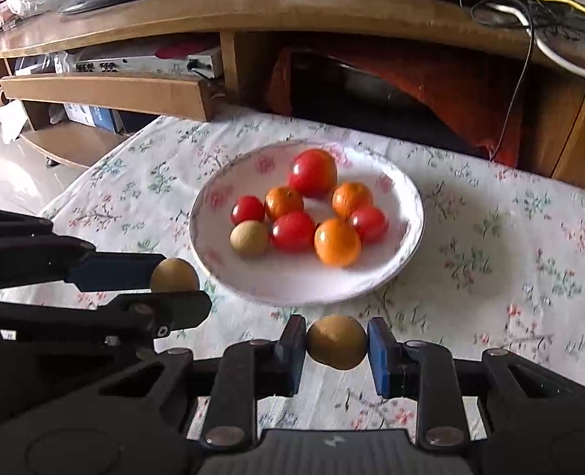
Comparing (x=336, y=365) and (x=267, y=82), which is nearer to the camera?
(x=336, y=365)

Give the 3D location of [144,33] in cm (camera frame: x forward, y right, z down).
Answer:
(39.1, -19.1, -25.1)

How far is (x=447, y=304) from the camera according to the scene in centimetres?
25.5

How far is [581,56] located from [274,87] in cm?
37.6

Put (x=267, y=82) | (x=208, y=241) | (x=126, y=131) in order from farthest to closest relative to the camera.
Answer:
(x=126, y=131) → (x=267, y=82) → (x=208, y=241)

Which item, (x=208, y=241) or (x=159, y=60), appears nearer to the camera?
(x=208, y=241)

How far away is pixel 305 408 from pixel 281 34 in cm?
46.7

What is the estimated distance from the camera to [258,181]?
1.131 feet

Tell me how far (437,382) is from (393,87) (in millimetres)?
447

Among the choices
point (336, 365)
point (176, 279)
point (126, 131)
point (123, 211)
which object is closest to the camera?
point (336, 365)

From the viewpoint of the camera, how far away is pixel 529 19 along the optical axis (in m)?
0.28

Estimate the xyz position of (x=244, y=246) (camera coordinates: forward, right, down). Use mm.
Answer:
(281, -36, 6)

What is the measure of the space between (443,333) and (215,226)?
0.640 ft

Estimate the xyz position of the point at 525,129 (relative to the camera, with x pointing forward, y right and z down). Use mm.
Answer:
(471, 349, -167)

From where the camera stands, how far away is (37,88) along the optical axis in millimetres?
594

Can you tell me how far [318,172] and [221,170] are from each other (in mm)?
88

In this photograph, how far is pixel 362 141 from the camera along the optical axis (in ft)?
1.31

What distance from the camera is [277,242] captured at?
0.935 ft

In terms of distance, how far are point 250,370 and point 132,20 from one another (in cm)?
50.6

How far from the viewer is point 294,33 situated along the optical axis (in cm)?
46.5

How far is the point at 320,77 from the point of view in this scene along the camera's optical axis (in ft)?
1.54

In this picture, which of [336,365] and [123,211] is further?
[123,211]

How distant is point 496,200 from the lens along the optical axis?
1.041ft
